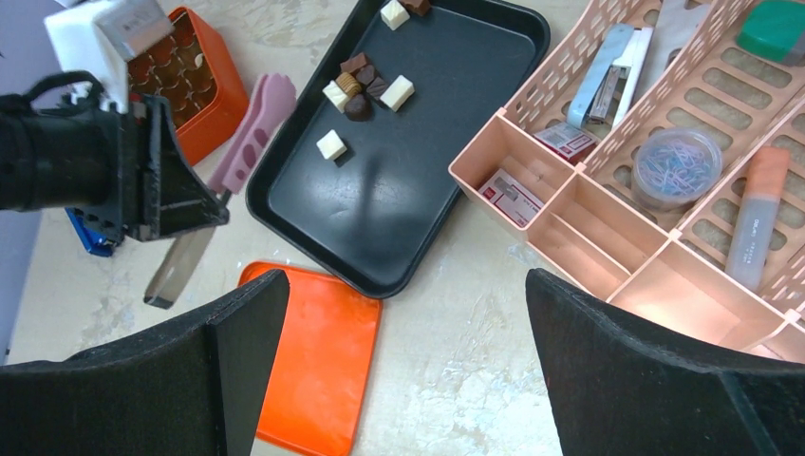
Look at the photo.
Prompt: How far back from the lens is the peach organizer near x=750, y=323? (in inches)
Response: 11.7

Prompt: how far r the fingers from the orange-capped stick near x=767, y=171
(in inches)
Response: 13.5

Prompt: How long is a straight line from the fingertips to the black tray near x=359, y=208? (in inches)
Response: 12.9

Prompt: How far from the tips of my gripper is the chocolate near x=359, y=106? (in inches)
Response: 14.6

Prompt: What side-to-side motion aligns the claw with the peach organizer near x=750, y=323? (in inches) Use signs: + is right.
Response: 9.8

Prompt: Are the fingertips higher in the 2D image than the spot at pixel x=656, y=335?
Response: yes

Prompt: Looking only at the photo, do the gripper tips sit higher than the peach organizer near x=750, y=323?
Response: yes

